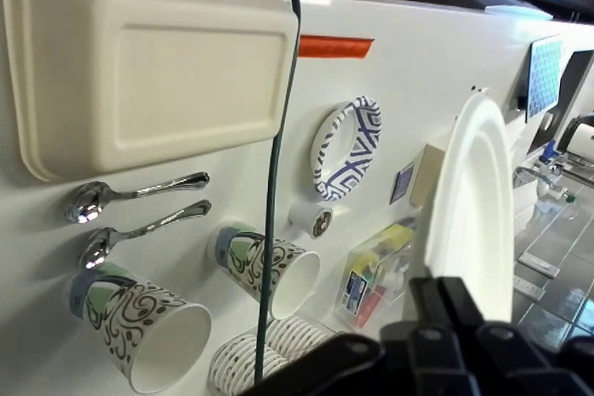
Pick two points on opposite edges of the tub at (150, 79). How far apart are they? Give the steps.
Real size ≈ 21.1 cm
Edge pixels: (13, 91), (284, 91)
Size in pixels = 284 − 13 = 271 px
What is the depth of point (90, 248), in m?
0.447
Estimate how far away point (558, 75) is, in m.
1.503
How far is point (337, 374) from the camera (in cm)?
11.0
